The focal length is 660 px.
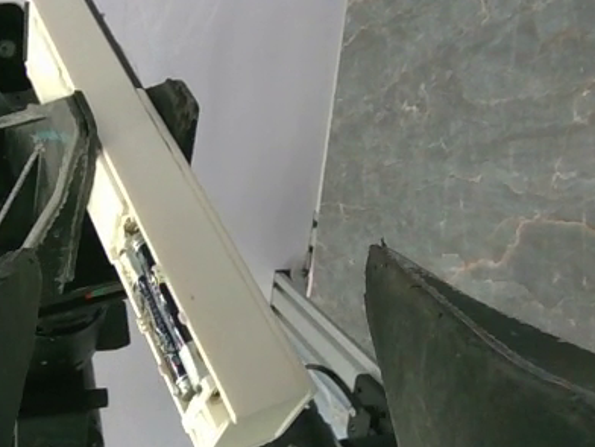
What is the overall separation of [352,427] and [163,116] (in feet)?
1.642

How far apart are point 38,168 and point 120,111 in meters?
0.038

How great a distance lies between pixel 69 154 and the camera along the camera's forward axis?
16.7cm

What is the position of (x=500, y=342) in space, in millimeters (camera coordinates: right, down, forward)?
(27, 16, 96)

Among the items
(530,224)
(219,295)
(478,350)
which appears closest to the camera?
(478,350)

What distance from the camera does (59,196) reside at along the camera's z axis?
0.577ft

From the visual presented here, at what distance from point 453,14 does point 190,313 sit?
1.420 ft

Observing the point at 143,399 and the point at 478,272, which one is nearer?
the point at 478,272

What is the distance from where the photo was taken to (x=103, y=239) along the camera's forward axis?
0.178 metres

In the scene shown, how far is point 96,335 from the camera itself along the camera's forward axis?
31.4 cm

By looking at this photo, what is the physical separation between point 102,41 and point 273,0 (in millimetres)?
540

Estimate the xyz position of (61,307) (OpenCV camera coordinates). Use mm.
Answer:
(-83, 30, 224)

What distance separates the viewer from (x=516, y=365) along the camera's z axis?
0.087 m

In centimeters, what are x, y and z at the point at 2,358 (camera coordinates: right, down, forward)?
(-5.5, 2.5, 11.6)

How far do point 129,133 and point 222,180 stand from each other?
0.568 m

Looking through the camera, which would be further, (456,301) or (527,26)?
(527,26)

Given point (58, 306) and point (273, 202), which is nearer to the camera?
point (58, 306)

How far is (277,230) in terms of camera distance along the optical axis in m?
0.789

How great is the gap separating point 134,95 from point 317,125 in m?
0.586

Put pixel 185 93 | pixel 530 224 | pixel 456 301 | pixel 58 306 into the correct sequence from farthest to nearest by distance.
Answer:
pixel 530 224 > pixel 58 306 > pixel 185 93 > pixel 456 301

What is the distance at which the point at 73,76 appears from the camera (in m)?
0.183

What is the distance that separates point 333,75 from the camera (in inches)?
28.19

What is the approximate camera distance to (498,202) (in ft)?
1.555
